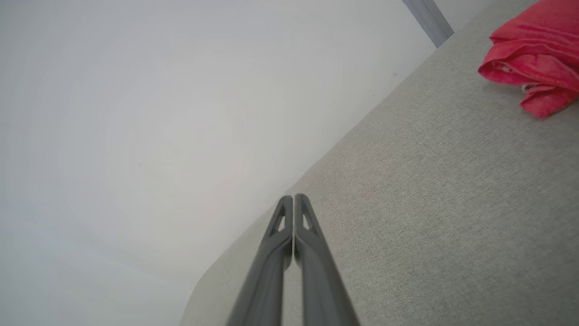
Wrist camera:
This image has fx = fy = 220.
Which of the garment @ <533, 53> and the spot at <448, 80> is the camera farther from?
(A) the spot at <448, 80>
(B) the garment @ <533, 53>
A
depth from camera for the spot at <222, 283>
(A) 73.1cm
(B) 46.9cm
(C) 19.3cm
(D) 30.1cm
B
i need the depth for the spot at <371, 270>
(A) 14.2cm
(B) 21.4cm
B
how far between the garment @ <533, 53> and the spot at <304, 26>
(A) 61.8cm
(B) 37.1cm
B
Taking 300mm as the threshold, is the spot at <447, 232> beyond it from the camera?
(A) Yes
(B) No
B
